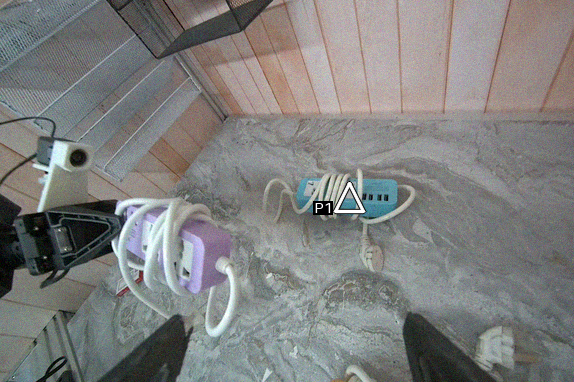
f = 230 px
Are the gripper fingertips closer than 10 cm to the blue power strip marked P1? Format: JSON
{"estimate": false}
